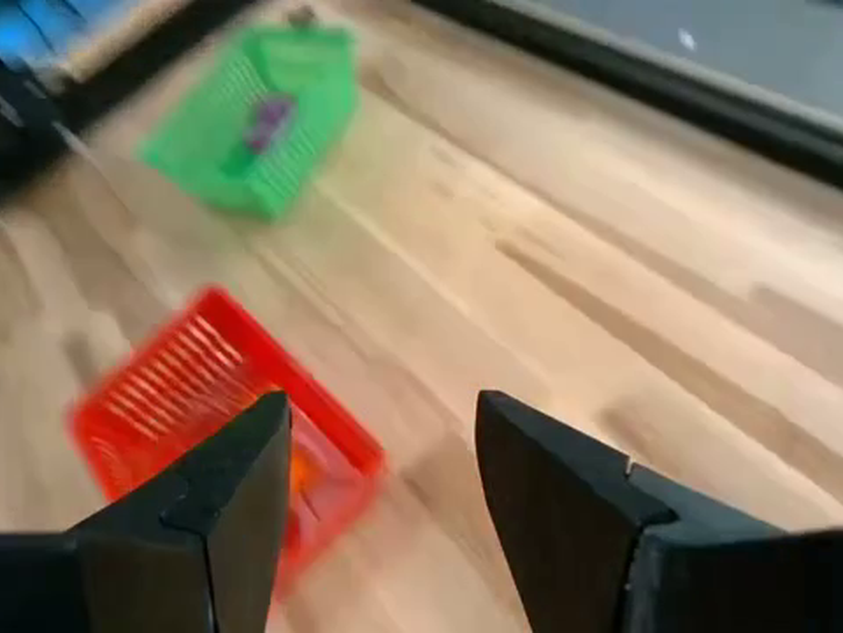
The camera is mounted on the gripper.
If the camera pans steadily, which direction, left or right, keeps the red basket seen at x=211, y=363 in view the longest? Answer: left
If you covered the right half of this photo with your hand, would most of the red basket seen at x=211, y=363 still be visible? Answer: yes
